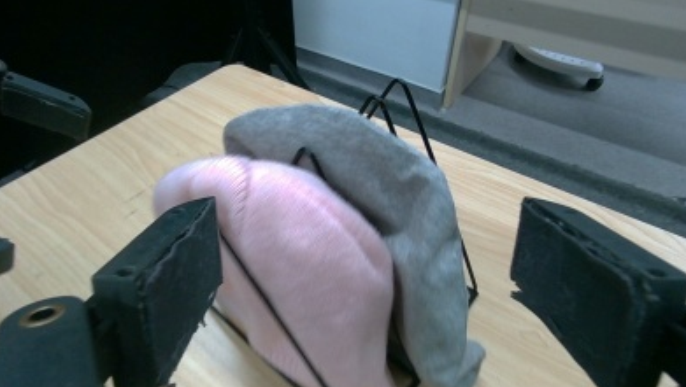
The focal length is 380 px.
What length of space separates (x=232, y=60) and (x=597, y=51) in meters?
1.26

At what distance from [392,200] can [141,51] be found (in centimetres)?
151.9

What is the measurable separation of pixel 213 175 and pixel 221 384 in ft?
0.67

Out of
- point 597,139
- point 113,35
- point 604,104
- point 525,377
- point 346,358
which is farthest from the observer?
point 604,104

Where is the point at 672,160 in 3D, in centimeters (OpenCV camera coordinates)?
(110.1, -11.1, 129.0)

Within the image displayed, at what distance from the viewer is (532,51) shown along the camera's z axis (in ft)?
5.31

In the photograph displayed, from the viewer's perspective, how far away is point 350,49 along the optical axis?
5.367 ft

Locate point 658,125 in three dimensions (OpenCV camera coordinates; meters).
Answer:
(1.159, -0.252, 1.417)

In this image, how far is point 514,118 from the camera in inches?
58.02

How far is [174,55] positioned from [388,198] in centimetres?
159.3

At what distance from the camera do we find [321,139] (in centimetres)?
19.9

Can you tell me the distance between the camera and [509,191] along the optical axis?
1.383 feet

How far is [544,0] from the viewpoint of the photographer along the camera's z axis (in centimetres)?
113.6

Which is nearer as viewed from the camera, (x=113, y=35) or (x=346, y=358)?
(x=346, y=358)

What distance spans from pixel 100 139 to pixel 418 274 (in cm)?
49.6

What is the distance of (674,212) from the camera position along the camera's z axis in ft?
3.73

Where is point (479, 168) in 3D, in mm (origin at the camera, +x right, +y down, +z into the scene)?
(159, -29, 447)

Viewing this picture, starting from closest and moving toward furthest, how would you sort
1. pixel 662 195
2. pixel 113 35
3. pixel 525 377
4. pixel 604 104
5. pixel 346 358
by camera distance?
1. pixel 346 358
2. pixel 525 377
3. pixel 662 195
4. pixel 113 35
5. pixel 604 104

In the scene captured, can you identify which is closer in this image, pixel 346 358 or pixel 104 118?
pixel 346 358

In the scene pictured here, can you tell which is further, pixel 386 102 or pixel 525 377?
pixel 386 102

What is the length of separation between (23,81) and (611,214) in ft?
1.62

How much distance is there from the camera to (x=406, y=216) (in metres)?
0.20

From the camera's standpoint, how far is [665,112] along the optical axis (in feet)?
4.83
